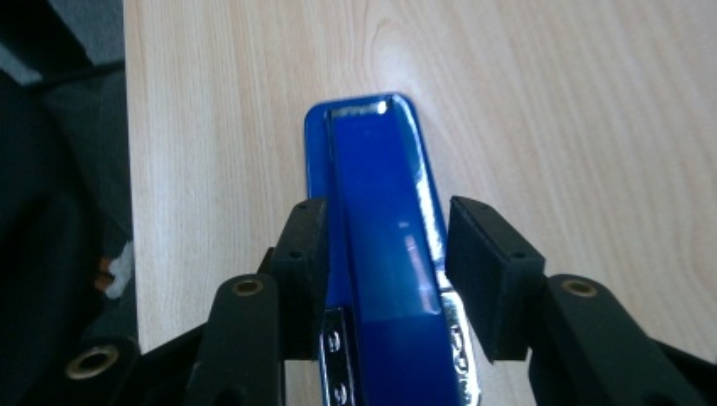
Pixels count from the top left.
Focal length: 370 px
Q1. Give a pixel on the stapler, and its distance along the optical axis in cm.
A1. x=384, y=244, 13.6 cm

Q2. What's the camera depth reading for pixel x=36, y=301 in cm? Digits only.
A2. 19.5

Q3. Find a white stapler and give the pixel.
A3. No white stapler in this image.

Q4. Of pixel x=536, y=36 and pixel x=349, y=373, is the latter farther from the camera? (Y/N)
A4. N.

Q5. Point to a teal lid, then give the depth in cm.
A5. Not visible.

